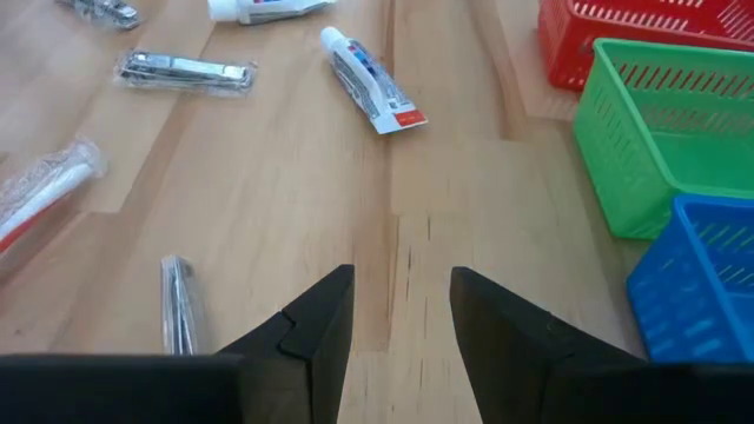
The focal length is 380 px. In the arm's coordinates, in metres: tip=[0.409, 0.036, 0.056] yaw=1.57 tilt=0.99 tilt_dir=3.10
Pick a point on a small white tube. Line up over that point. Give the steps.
Small white tube: pixel (391, 111)
Going straight down, the gripper lands at: (386, 351)
Gap right in the image ~ 0.003 m
Gap up in the image ~ 0.141 m
Image right, in the arm's axes = (cos(yaw), sin(yaw)) = (cos(1.57), sin(1.57)) = (0.001, 1.000)
Image up, in the arm's axes = (-sin(yaw), cos(yaw)) = (-1.000, 0.001)
Move = gap right * image right + gap up * image up = 0.003 * (0.001, 1.000) + 0.141 * (-1.000, 0.001) = (-0.141, 0.003) m
Target = tip + move = (0.409, 0.036) + (-0.141, 0.003) = (0.268, 0.039) m
Distance to move = sqrt((-0.141)**2 + 0.003**2) = 0.141 m
Lined up already (within 0.02 m)? 0.141 >= 0.02, so no
